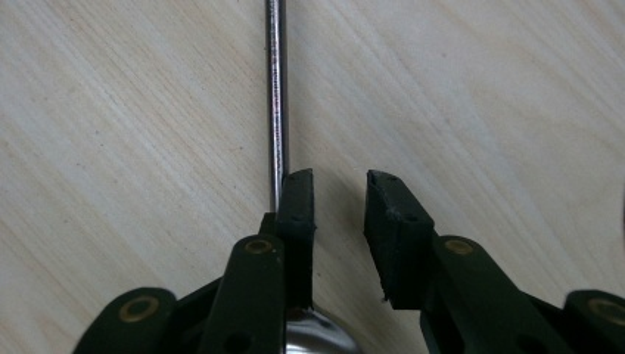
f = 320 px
**Looking at this photo, what's the depth of point <392, 311>? Round it. Say it as you would aloud.**
twelve centimetres

**Need depth of point <621, 109> from the camera. Round it. Say it as you would aloud.**
twelve centimetres

**Checking: how far is point <522, 145> from point <56, 201>? Round it. Say it as you would aloud.**
seventeen centimetres

**So how far is point <401, 314> from point <621, 109>? Round it. Say it as you would aloud.**
eleven centimetres

**In this picture, how far from the camera is point <522, 145>? Round it. Say it as you would aloud.**
twelve centimetres

